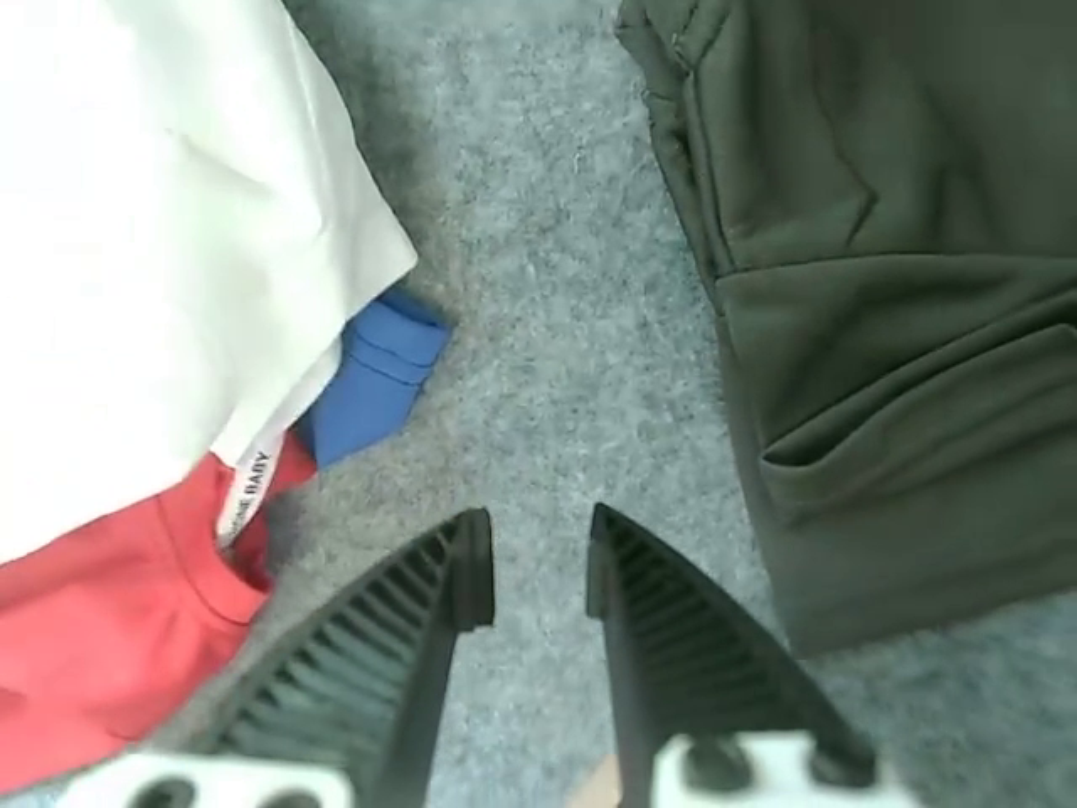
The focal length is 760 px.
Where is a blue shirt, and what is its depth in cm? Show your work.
Pixel: (381, 379)
Opposite edges: (327, 466), (415, 299)
Size in pixels = √((415 − 327)² + (466 − 299)²) = 189 px
True size ≈ 5.5 cm
Distance = focal length × true size / size in pixels = 760 × 5.5 / 189 = 22.1 cm
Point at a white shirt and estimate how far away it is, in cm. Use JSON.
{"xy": [133, 253], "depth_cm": 14.8}
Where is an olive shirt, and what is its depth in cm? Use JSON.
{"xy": [875, 253], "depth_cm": 19.8}
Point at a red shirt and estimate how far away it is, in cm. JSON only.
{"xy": [103, 640], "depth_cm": 20.9}
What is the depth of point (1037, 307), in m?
0.194
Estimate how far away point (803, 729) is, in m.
0.080
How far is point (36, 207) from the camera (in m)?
0.141
